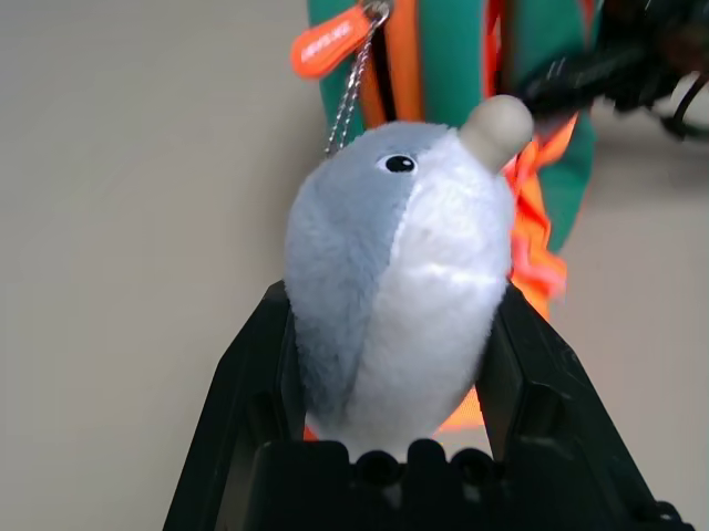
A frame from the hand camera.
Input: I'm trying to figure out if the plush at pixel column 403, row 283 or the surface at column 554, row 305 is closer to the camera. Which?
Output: plush at pixel column 403, row 283
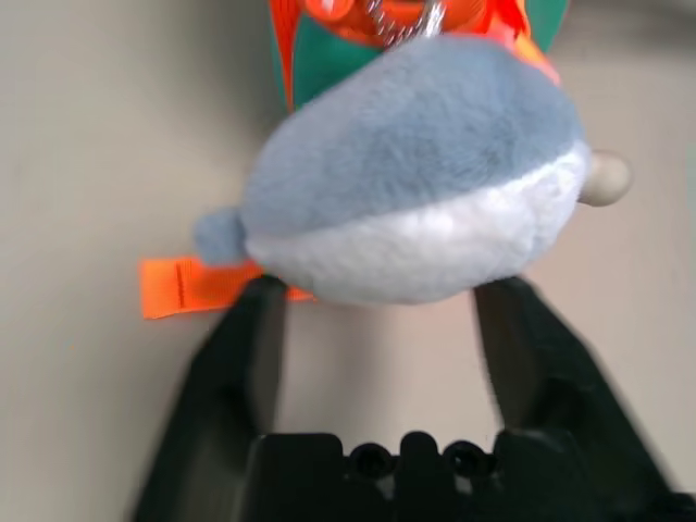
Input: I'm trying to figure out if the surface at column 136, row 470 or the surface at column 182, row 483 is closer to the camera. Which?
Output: surface at column 182, row 483
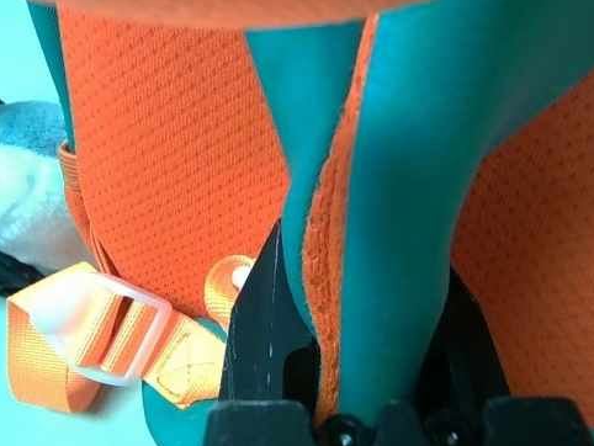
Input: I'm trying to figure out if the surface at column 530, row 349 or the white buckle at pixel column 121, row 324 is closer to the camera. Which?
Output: surface at column 530, row 349
